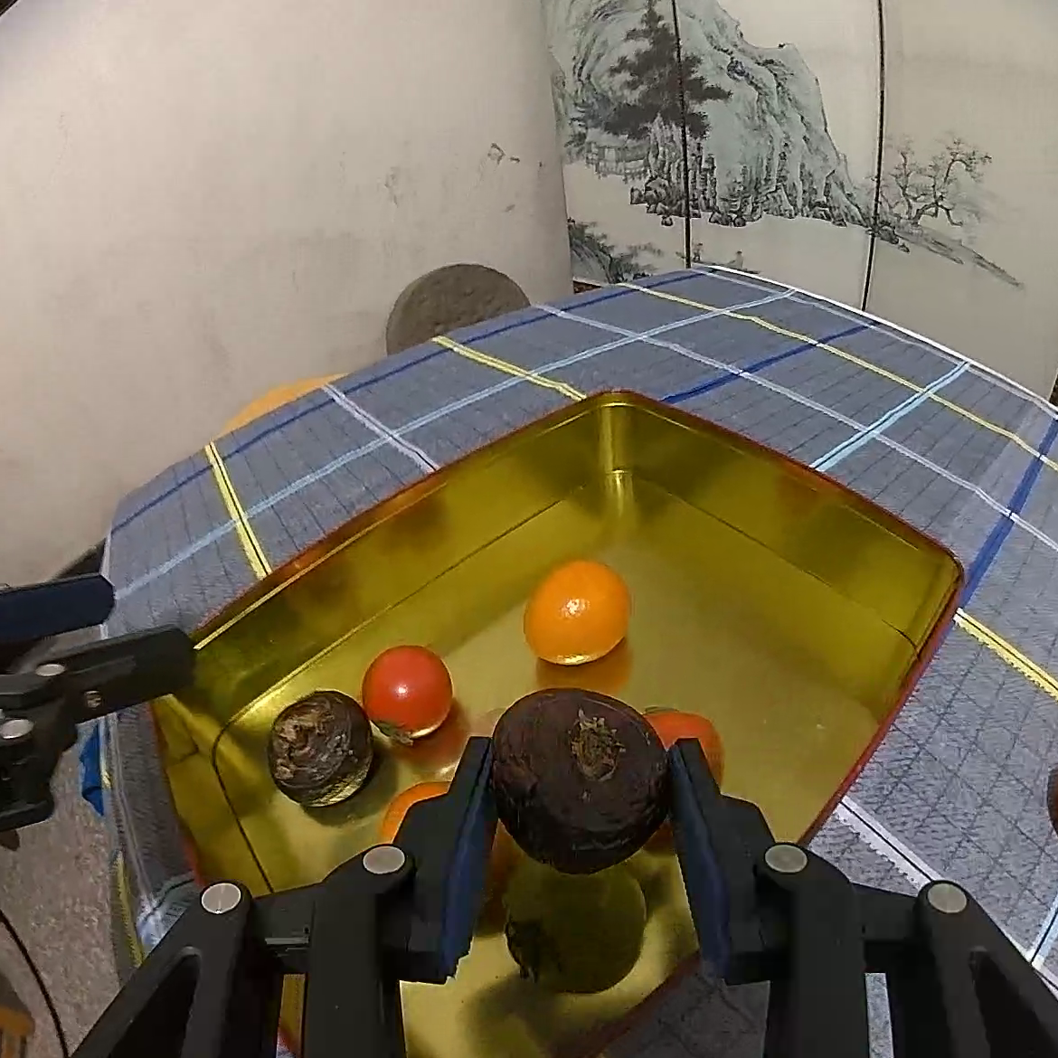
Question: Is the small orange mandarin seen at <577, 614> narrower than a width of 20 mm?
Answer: No.

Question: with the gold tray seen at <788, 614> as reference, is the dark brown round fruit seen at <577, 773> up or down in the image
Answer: down

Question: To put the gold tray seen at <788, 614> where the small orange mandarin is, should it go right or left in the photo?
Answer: left

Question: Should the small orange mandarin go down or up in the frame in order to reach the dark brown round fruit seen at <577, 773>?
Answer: down

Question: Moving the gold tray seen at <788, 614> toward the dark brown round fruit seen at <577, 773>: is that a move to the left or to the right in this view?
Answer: left

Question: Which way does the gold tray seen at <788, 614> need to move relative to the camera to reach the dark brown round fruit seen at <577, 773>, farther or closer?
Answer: closer

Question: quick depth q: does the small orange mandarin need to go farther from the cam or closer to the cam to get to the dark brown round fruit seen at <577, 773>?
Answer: closer

